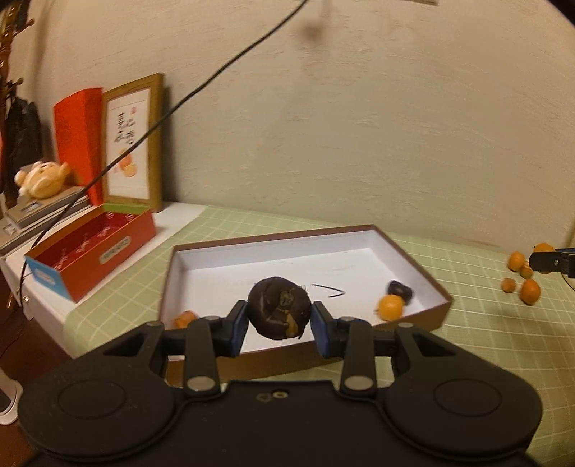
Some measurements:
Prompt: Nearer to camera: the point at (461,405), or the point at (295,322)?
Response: The point at (461,405).

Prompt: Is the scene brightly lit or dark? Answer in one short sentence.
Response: The scene is brightly lit.

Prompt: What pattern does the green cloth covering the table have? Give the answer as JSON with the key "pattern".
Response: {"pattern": "checked"}

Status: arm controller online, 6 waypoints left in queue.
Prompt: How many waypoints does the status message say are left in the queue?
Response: 6 waypoints

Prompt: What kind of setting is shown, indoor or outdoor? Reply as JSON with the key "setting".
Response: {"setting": "indoor"}

